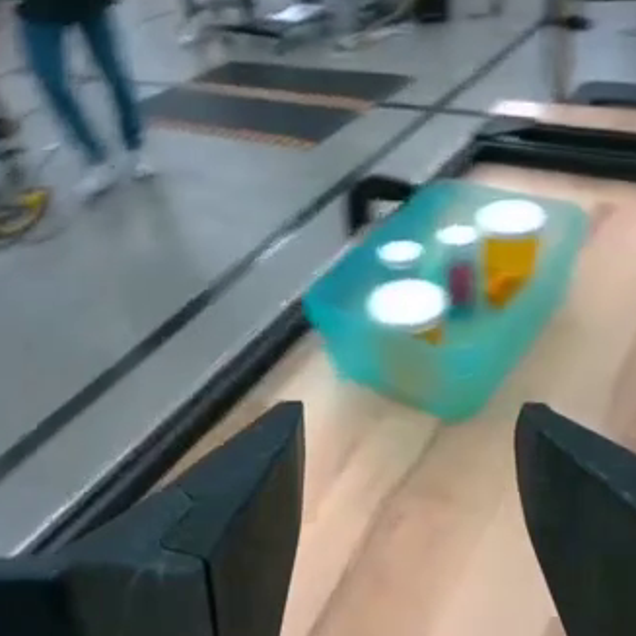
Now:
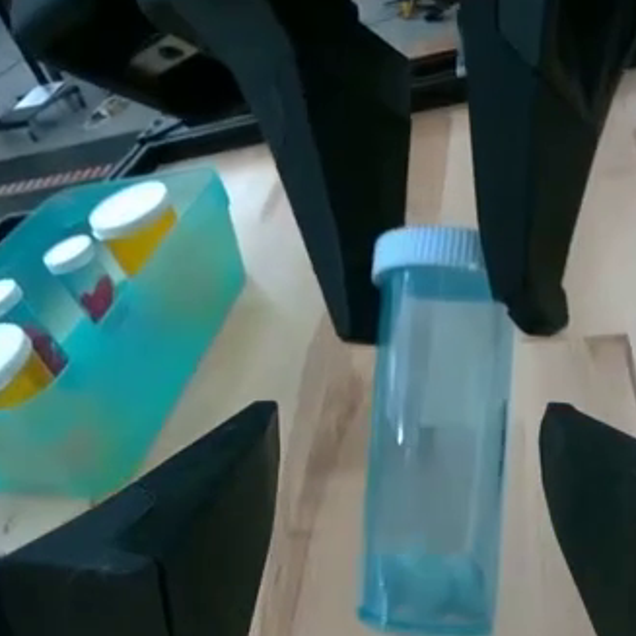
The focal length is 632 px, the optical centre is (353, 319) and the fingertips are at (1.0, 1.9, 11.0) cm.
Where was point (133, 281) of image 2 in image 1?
[523, 286]
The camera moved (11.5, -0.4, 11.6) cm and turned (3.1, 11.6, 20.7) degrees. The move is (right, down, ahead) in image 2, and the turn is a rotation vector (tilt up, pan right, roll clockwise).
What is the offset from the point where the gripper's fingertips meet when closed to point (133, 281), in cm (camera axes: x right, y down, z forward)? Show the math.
Same point in image 1: (523, 286)
Lens distortion: small
Corrected for the turn = (523, 286) rotated by (-3.1, -11.6, -20.7) degrees = (378, 287)
Parallax in x = 378 − 133 = 245 px
Pixels from centre = 378 − 353 = 25 px
Depth = (focal length × move right − pixels from centre × move ahead) ÷ parallax = (632 × 11.5 − 25 × 11.6) ÷ 245 = (7268 − 290) ÷ 245 = 6978 ÷ 245 = 28.5 cm
Right of the camera = (x − centre x) × depth ÷ focal length = (133 − 353) × 28.5 ÷ 632 = -9.9 cm
Down from the camera = (y − centre y) × depth ÷ focal length = (281 − 319) × 28.5 ÷ 632 = -1.7 cm
Offset = (right, down, depth) − fingertips = (-9.9, -1.7, 28.5) − (1.0, 1.9, 11.0) = (-10.9, -3.6, 17.5) cm
If I closed now, would that point be between the fingertips? no
